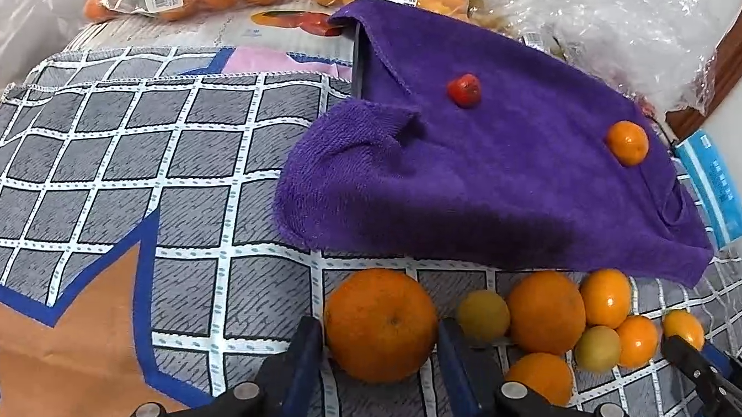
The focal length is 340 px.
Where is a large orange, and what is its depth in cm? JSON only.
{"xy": [380, 319], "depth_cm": 10.5}
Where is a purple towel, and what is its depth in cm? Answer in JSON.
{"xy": [512, 182], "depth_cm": 19.3}
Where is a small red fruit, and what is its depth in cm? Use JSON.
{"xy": [463, 90], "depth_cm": 20.7}
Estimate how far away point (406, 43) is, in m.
0.235
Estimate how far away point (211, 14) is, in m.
0.223
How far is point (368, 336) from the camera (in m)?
0.103
